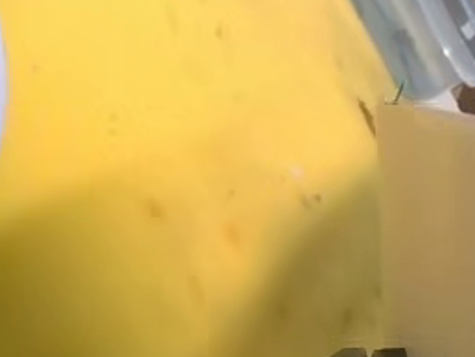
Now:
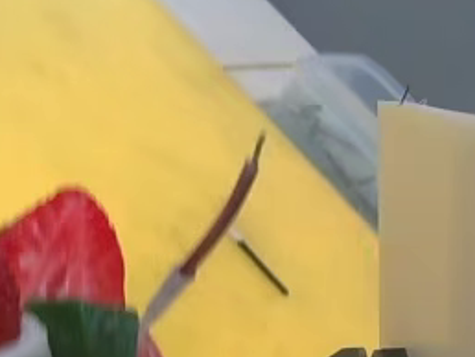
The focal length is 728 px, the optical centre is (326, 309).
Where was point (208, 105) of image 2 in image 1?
out of view
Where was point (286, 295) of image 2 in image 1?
out of view
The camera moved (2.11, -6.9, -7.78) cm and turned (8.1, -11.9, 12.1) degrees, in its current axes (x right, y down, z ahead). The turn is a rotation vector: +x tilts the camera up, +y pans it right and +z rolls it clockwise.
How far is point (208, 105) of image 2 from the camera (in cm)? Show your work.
In image 1: out of view, so can't triangulate
Depth ≈ 42.9 cm
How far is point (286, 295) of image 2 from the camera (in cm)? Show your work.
In image 1: out of view, so can't triangulate
Depth ≈ 34.6 cm
